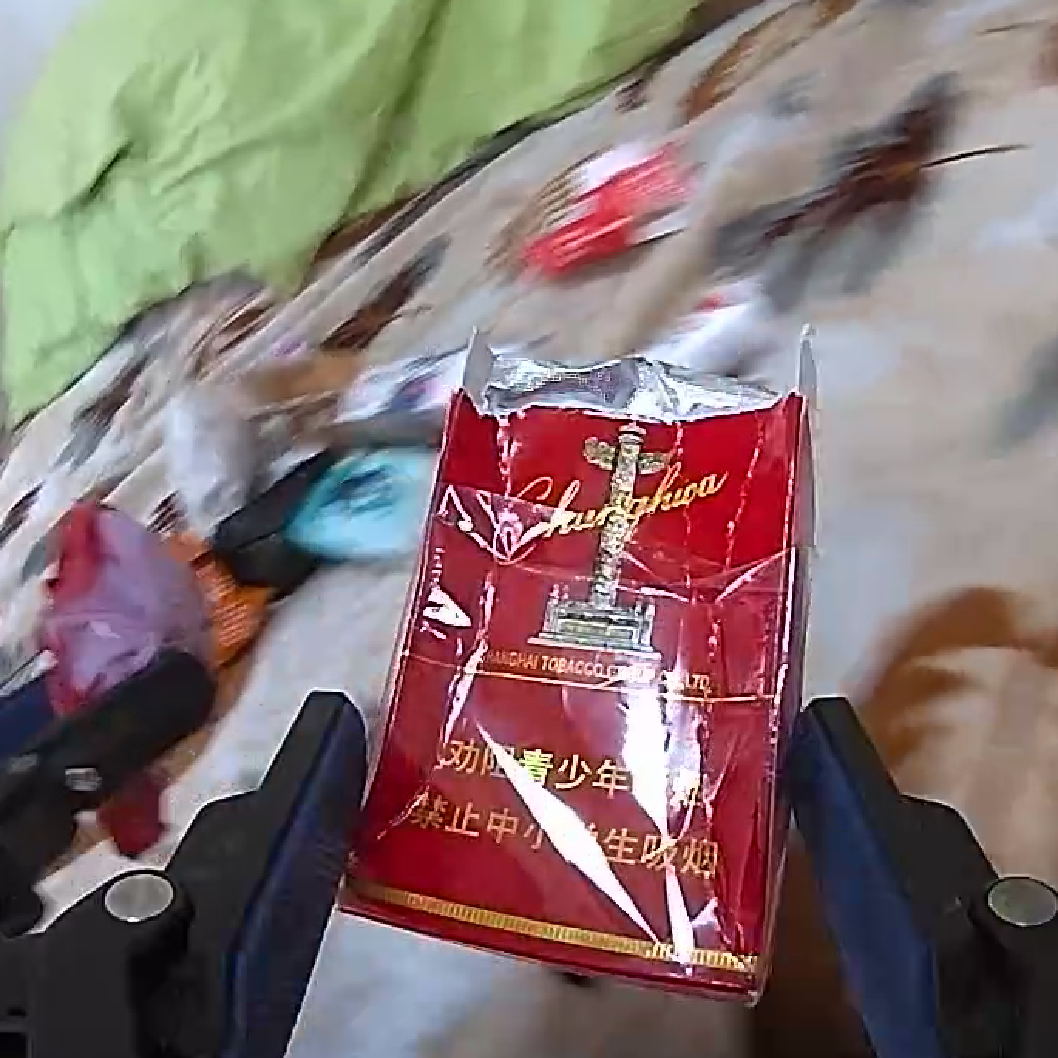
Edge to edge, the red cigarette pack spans 4.9cm.
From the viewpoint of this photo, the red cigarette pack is 11.1cm away.
